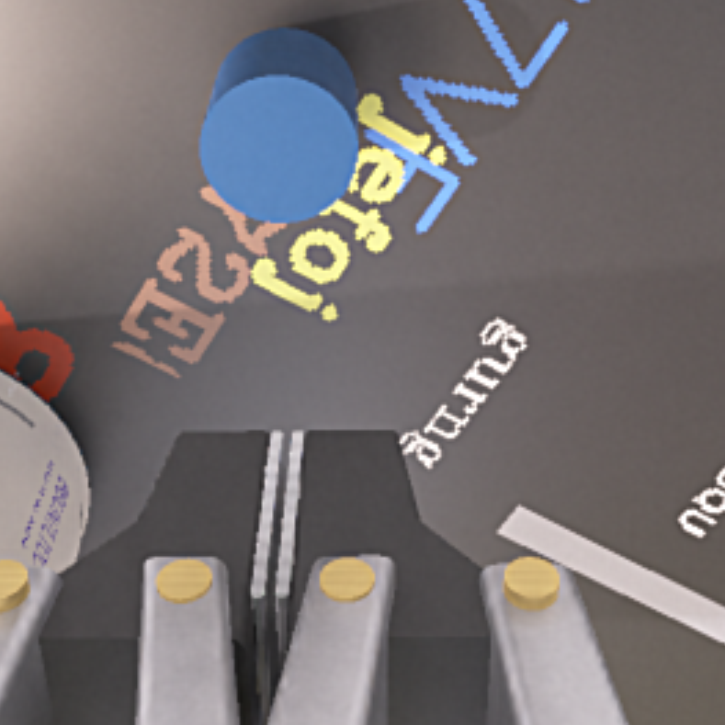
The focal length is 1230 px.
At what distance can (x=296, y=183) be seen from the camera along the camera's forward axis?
0.199 metres

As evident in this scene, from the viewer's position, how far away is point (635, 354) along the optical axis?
0.247 meters

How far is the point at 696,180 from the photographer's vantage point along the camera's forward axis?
0.745 ft

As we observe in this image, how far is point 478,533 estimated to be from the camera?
0.888 ft

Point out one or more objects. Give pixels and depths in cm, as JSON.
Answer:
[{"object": "cylinder", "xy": [282, 128], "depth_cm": 19.4}]

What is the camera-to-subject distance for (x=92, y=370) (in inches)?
9.73

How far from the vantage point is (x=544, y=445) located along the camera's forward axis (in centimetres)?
25.8

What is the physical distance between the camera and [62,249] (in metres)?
0.233

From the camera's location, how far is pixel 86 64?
0.214m
